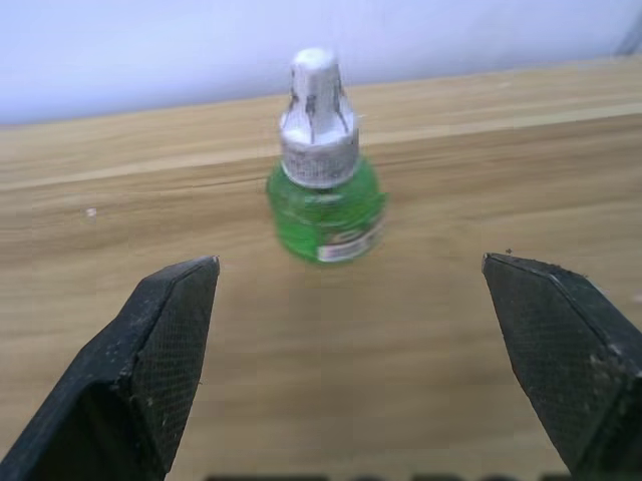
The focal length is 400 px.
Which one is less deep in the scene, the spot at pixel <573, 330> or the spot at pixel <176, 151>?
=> the spot at pixel <573, 330>
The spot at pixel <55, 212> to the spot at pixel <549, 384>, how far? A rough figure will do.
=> 20 centimeters
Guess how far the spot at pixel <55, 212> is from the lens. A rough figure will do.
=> 18 centimeters
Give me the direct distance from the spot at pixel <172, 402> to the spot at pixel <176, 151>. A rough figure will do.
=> 16 centimeters
